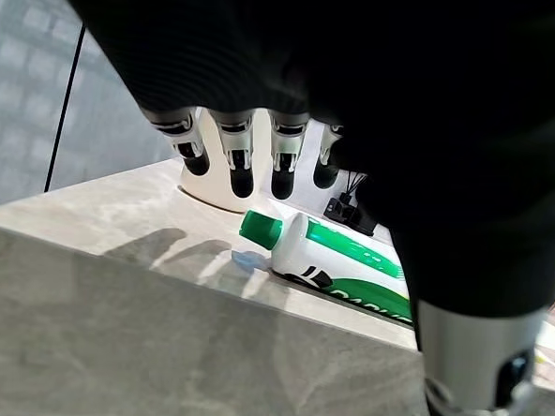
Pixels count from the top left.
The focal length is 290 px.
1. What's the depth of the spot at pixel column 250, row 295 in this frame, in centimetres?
12.3 centimetres
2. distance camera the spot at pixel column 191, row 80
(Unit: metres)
0.072 metres
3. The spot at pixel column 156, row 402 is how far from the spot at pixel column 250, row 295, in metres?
0.061 metres
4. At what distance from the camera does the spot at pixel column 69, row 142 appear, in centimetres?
53.2 centimetres
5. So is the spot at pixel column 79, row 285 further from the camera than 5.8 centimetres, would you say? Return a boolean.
True
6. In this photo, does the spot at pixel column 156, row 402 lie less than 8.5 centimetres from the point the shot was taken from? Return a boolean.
False
